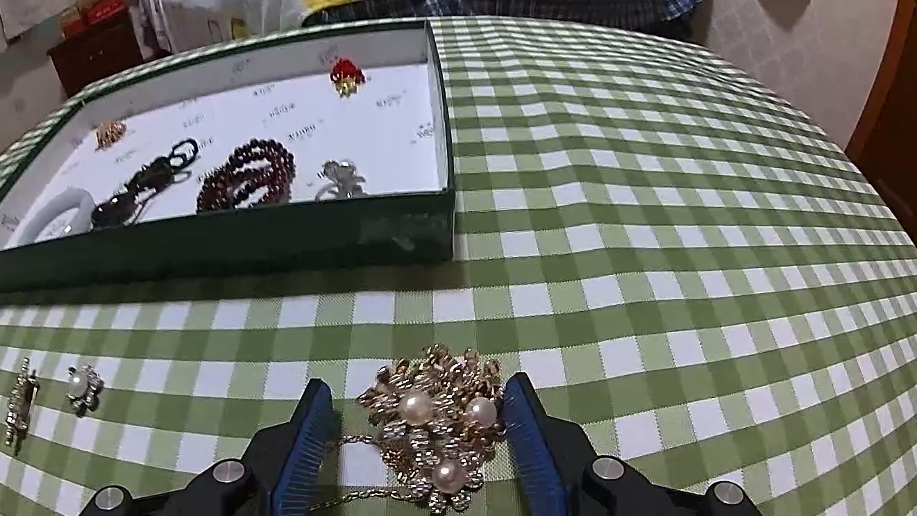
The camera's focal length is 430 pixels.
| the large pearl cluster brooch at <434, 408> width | 0.038 m |
